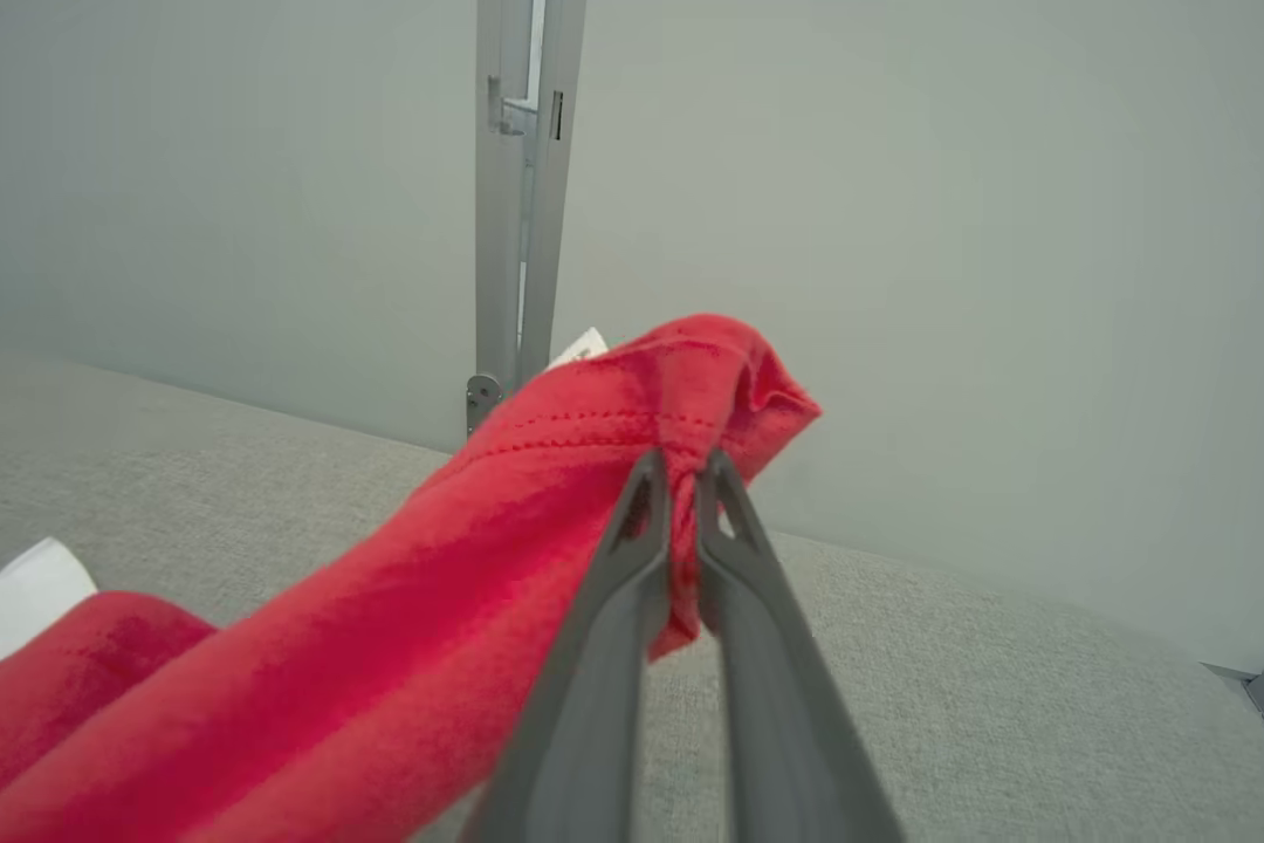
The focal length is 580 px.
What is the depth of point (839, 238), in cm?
47.5
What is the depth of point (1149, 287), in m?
0.464
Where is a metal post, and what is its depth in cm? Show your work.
Pixel: (508, 211)
Opposite edges: (476, 212), (564, 215)
Span in the image = √((564 - 476)² + (215 - 212)²) = 88 px
True span ≈ 7.6 cm
Distance = focal length · true span / span in the image = 580 · 7.6 / 88 = 50.1 cm
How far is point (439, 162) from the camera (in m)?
0.471
